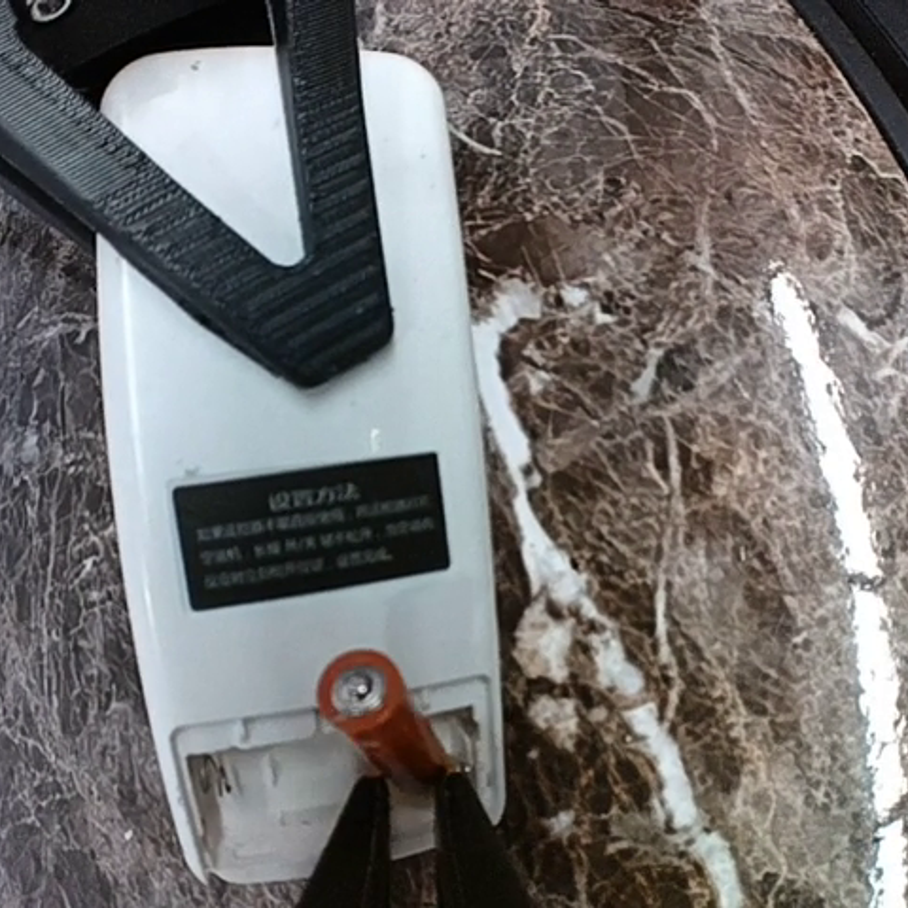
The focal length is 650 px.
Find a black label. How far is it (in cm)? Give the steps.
Position in the image: (286, 534)
Edges: (182, 550), (442, 512)
Size in pixels = √((442 − 182)² + (550 − 512)²) = 263 px
True size ≈ 3.6 cm
Depth = focal length × true size ÷ size in pixels = 650 × 3.6 ÷ 263 = 8.9 cm
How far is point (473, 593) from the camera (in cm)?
9.1
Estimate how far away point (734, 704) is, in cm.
9.4
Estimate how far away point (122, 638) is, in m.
0.150
